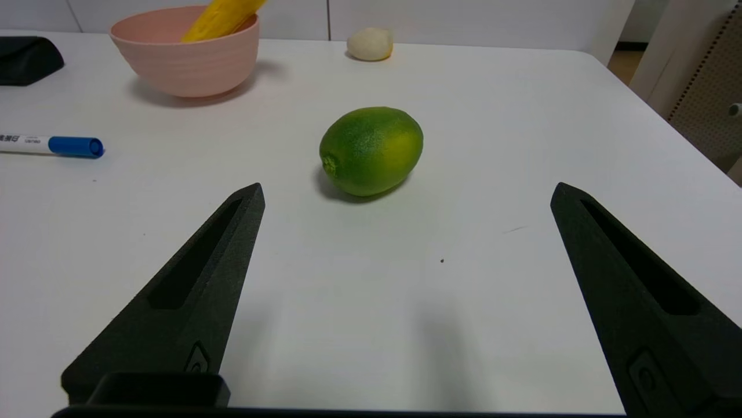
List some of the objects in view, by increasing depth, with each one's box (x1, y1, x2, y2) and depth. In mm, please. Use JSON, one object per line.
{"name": "green lime", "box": [319, 107, 423, 196], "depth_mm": 261}
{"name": "blue marker", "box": [0, 134, 105, 158], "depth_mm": 324}
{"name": "pink bowl", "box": [110, 6, 259, 98], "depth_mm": 429}
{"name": "black case", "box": [0, 37, 64, 86], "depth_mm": 450}
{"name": "white garlic bulb", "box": [347, 27, 393, 61], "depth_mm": 507}

